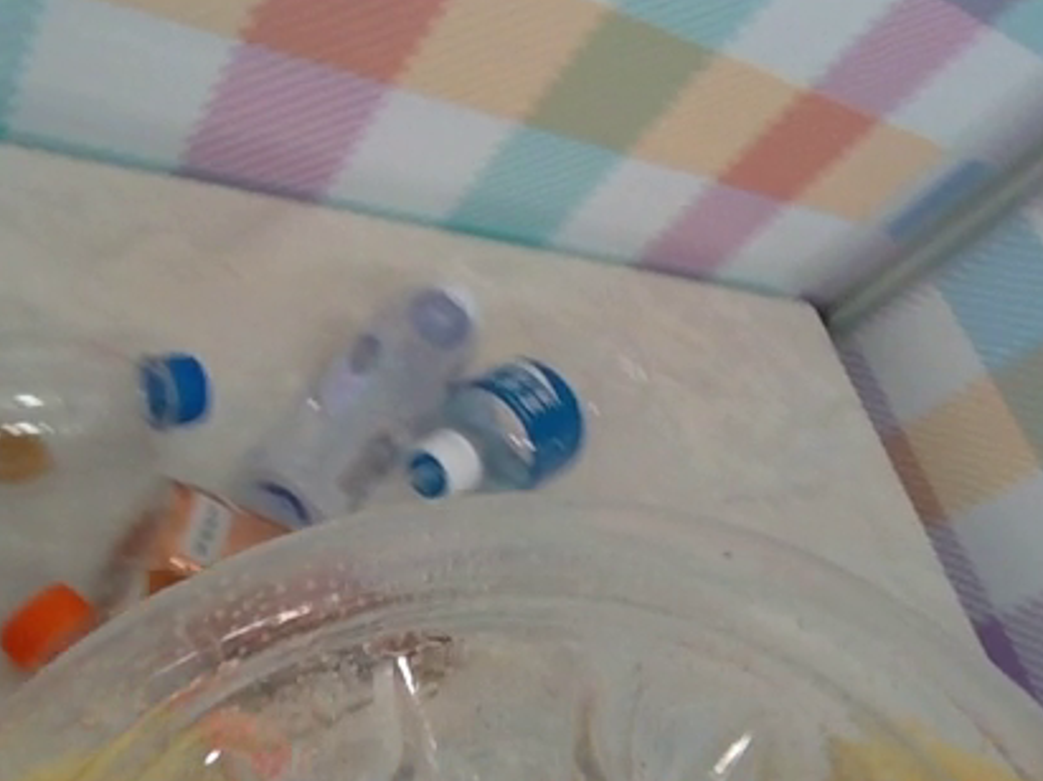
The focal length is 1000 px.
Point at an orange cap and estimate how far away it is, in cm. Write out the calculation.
Pixel: (49, 622)
Endpoints: (6, 653), (82, 598)
Span in the image = √((82 − 6)² + (653 − 598)²) = 94 px
Physical span ≈ 3.1 cm
Distance = focal length × physical span / span in the image = 1000 × 3.1 / 94 = 33.0 cm
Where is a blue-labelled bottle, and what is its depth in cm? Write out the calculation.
Pixel: (511, 432)
Endpoints: (488, 371), (500, 487)
Span in the image = √((500 − 488)² + (487 − 371)²) = 117 px
Physical span ≈ 5.8 cm
Distance = focal length × physical span / span in the image = 1000 × 5.8 / 117 = 49.6 cm
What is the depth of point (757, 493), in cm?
66.9
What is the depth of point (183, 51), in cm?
47.8
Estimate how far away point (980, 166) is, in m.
0.784
